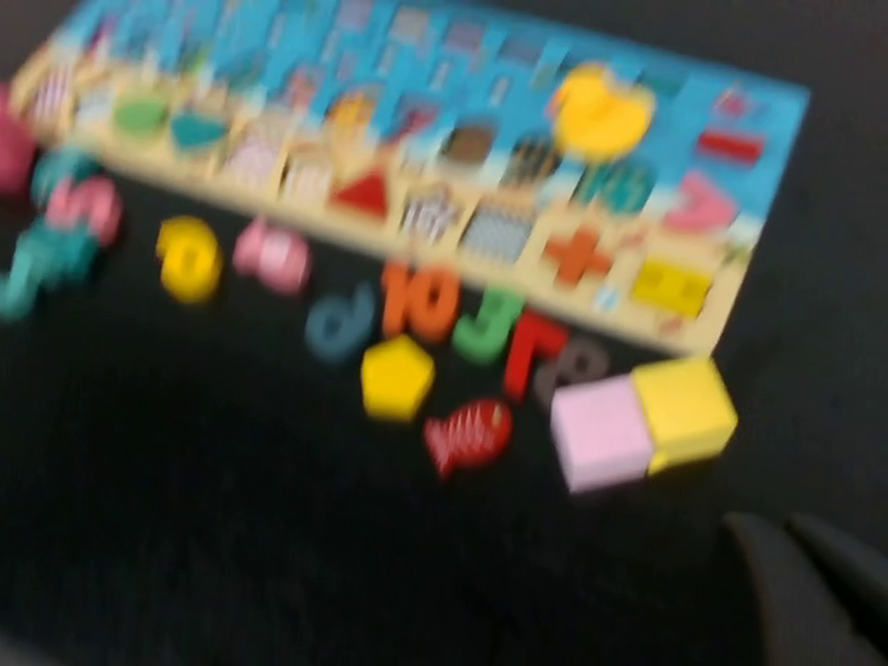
Reading across the image the way English is read, which one comes earlier, the teal heart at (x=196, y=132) or the yellow pentagon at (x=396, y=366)?
(A) the yellow pentagon (B) the teal heart
Answer: B
From the camera's view, can you rule out the yellow pentagon being to the right of the teal heart?
(A) no (B) yes
Answer: A
